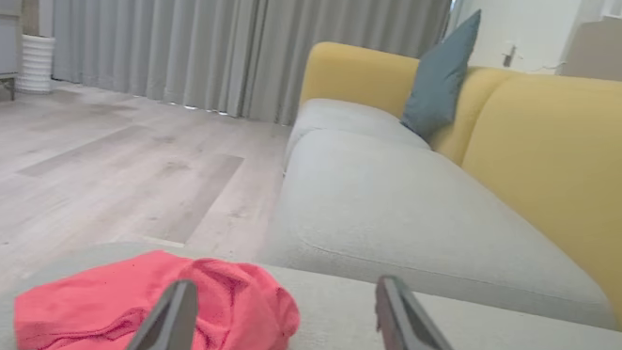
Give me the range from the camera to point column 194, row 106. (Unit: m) Approximately 3.83 m.
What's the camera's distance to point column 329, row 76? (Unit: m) Approximately 2.97 m.
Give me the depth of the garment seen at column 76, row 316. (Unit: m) Approximately 0.29 m.
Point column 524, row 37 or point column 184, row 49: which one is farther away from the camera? Point column 184, row 49.
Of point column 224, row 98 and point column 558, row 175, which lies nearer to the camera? Point column 558, row 175.
